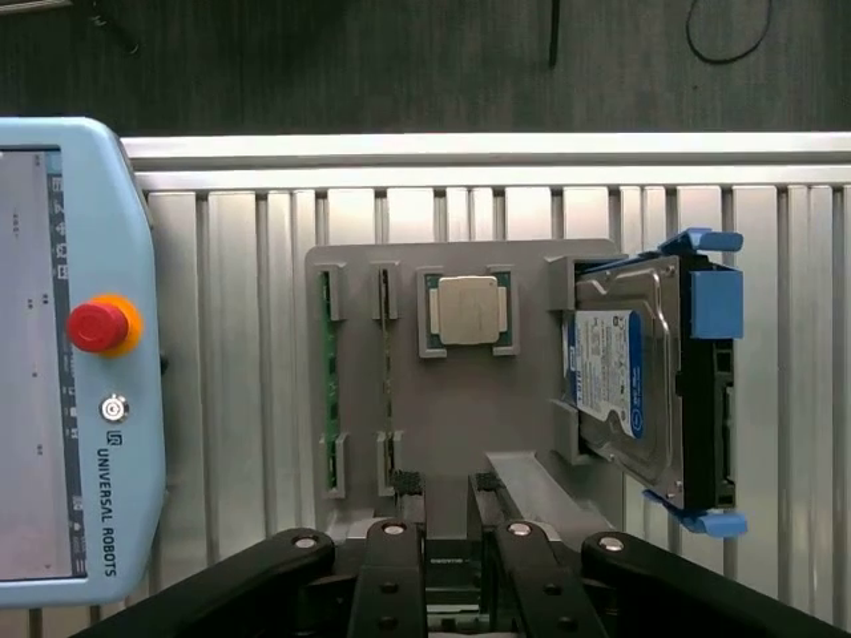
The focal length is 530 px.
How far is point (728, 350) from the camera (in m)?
0.203
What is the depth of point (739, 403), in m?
0.364
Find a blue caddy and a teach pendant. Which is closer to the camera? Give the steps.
Blue caddy: pixel (717, 306), depth ≈ 19.8 cm
Teach pendant: pixel (65, 358), depth ≈ 31.3 cm
Compare the depths: 19.8 < 31.3
Closer to the camera: blue caddy
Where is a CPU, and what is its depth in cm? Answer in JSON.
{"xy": [468, 311], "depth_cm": 33.4}
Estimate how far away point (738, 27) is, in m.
1.239
